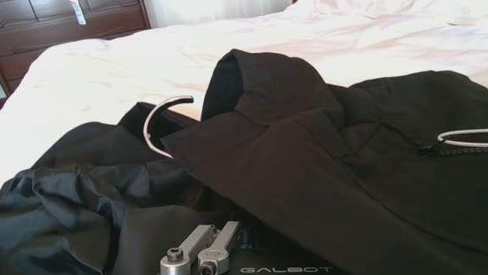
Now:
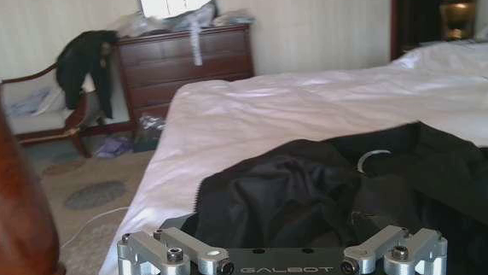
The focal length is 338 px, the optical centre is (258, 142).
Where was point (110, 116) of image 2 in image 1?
out of view
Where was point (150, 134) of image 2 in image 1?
hidden
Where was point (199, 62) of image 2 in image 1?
[82, 21]
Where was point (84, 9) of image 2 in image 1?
out of view
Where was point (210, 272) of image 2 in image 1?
moved
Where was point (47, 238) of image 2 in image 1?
out of view
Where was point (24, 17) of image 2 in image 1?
out of view
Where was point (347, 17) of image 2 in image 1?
out of view
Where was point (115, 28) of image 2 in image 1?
out of view
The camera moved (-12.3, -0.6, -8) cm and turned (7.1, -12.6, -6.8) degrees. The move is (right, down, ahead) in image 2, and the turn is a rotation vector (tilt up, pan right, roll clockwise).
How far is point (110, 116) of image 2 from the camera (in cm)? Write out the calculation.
In image 1: out of view, so can't triangulate
Depth by eye ≈ 263.5 cm
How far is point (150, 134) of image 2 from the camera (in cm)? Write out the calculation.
In image 1: hidden, so can't triangulate
Depth by eye ≈ 288.2 cm
